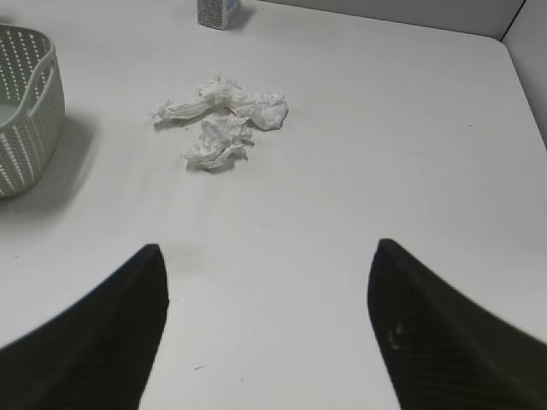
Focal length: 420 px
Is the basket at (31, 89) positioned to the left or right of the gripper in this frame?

left

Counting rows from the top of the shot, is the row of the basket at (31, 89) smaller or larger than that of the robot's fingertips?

smaller

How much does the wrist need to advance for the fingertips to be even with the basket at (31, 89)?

24 cm

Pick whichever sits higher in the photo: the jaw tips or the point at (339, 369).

the jaw tips

